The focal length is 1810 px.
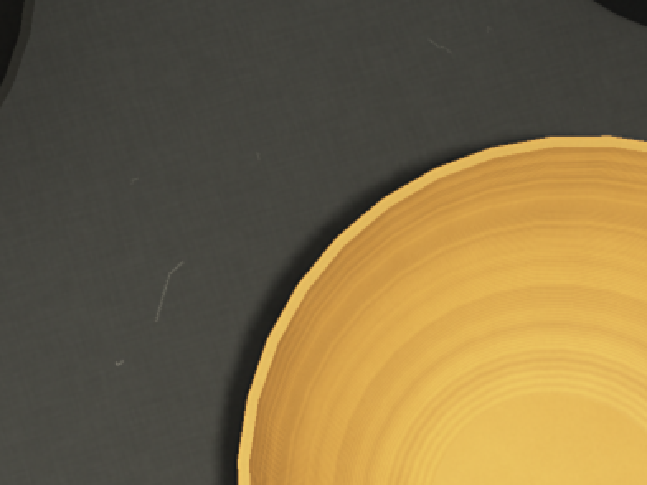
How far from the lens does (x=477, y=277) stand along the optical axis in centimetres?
54.1

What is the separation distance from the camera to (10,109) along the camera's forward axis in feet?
1.89

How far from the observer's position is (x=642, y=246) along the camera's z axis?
0.54 m

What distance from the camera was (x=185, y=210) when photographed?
570 millimetres

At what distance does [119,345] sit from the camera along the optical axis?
1.824ft
